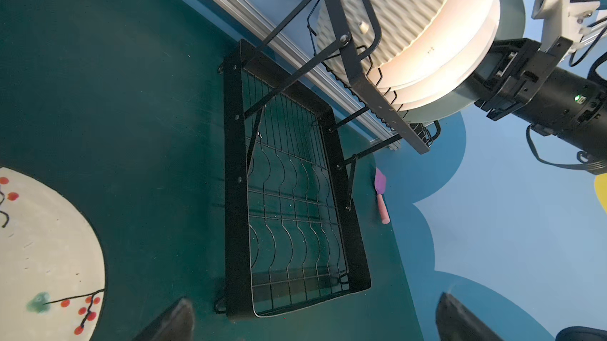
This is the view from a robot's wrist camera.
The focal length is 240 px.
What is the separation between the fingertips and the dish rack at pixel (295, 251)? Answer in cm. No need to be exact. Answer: about 34 cm
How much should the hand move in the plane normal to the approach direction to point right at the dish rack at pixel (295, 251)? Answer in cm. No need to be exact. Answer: 3 cm left, 22 cm down
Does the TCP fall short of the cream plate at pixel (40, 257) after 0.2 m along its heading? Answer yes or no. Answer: no
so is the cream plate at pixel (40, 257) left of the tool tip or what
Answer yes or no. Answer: yes
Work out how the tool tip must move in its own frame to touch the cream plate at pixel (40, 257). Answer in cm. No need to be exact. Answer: 22 cm left, 6 cm down, 9 cm forward
